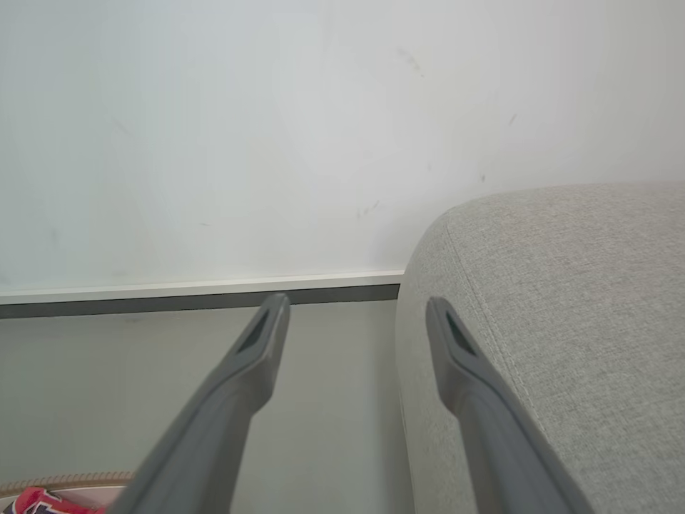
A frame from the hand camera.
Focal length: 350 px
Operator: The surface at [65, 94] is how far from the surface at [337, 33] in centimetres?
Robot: 40 cm
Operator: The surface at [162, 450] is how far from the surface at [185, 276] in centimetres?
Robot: 70 cm
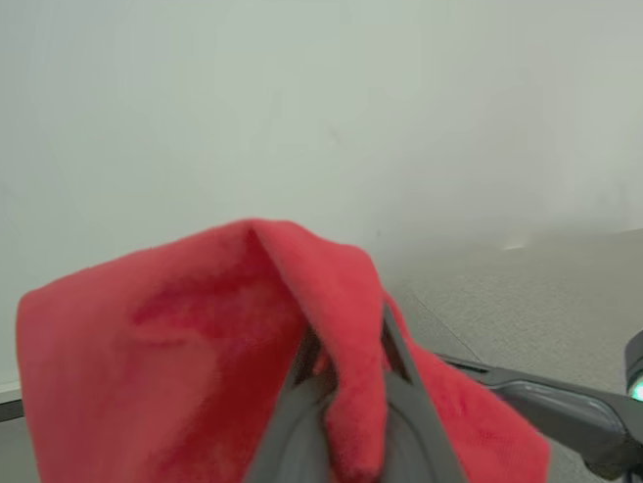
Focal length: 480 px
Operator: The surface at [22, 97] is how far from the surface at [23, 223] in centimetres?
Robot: 15 cm
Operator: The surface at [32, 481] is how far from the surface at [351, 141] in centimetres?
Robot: 67 cm
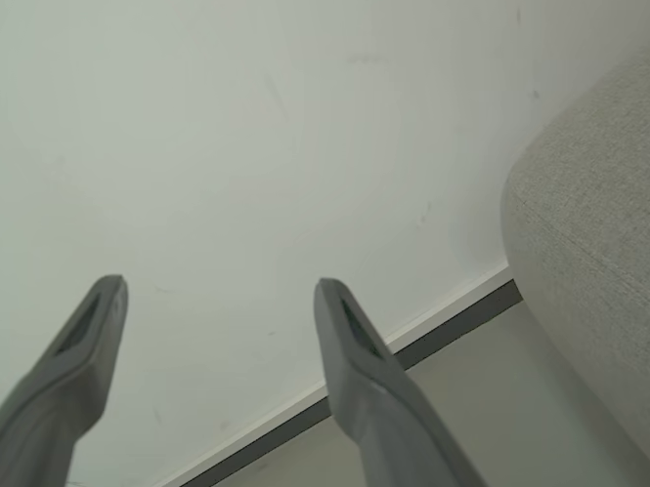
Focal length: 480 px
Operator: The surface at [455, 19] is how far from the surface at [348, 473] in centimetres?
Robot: 65 cm
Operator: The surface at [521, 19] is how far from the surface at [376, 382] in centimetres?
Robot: 64 cm
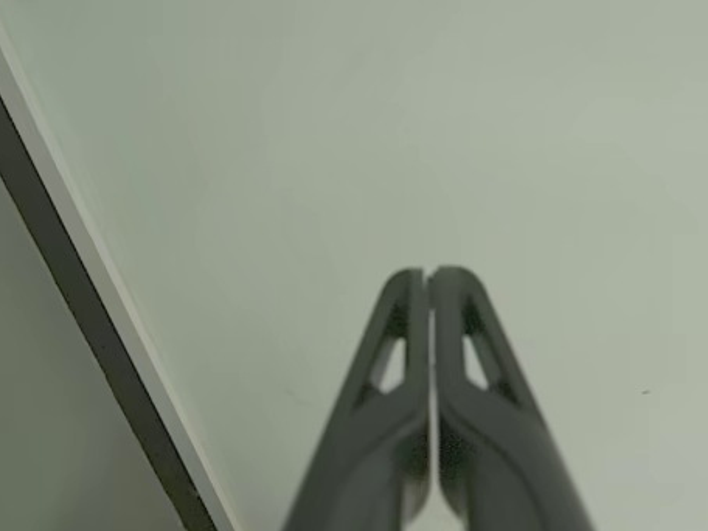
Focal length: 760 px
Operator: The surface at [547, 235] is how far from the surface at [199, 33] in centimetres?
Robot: 37 cm
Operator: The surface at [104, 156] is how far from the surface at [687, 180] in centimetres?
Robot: 55 cm
